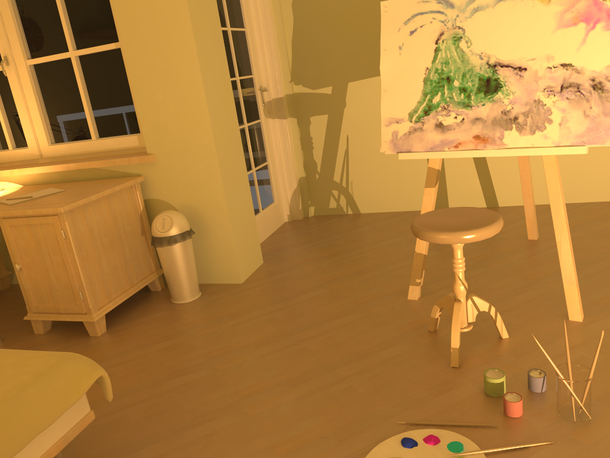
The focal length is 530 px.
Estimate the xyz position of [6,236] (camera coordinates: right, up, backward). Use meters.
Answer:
(-1.58, -0.04, -2.79)

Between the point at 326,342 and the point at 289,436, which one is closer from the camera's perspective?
the point at 289,436

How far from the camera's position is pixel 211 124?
2.96 meters

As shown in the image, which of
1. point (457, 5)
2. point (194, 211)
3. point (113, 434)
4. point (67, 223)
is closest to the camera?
point (113, 434)

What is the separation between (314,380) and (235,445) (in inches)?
17.1

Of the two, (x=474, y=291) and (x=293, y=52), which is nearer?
(x=474, y=291)

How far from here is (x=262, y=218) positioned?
3.99 m

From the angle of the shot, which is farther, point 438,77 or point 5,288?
point 5,288

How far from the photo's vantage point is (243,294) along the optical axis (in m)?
3.07

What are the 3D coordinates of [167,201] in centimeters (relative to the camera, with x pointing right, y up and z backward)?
(-84, 17, -322)

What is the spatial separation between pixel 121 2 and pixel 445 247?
92.8 inches

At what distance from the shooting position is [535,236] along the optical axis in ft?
10.5

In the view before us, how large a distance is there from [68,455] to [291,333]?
1.05 metres

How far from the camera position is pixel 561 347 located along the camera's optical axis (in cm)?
209

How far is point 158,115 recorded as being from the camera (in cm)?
304

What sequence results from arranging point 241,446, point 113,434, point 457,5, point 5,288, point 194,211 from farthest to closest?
point 5,288 → point 194,211 → point 457,5 → point 113,434 → point 241,446

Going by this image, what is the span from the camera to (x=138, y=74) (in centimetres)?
300

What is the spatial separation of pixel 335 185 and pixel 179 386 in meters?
2.46

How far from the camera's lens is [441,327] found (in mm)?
2379

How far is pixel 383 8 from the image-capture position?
252cm

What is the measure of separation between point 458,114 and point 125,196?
6.24ft

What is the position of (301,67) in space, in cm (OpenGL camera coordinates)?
(-3, 126, -410)

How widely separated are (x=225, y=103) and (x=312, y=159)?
52.0 inches
